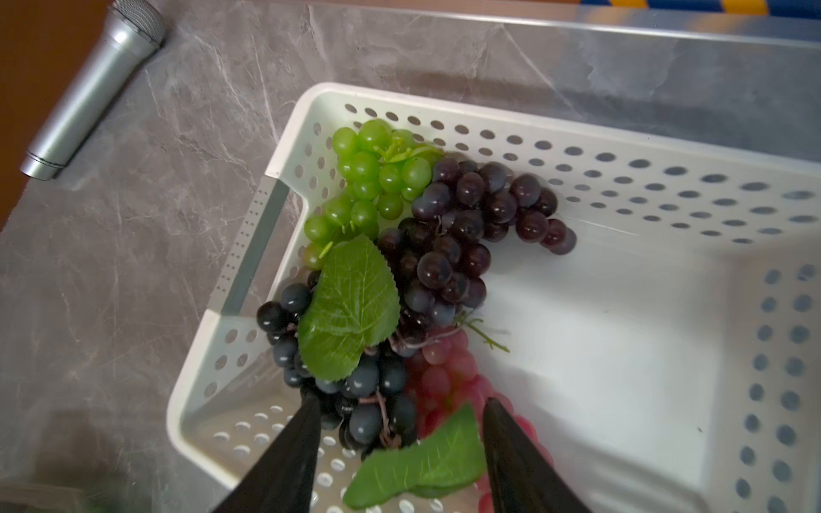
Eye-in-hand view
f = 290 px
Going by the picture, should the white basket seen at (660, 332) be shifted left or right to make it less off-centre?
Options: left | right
left
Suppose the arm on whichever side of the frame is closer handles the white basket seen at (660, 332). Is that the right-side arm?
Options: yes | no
yes
